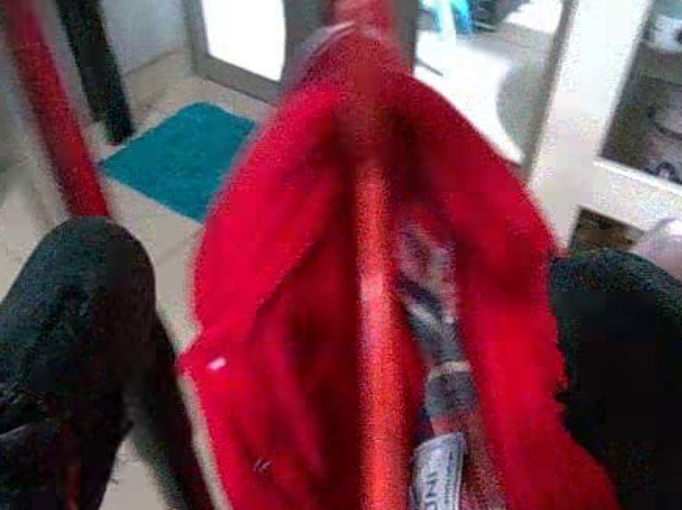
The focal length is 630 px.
1. Is it the point at column 30, row 418 or the point at column 592, row 406 that's farther from the camera?
It would be the point at column 592, row 406.
2. camera to the point at column 127, row 361 distance pls
It's 8.3 centimetres away.
3. Of the point at column 141, row 337 and the point at column 600, row 108, which is a longer way from the camera?
the point at column 600, row 108
4. farther from camera: the point at column 289, row 7 or the point at column 620, row 314?
the point at column 289, row 7
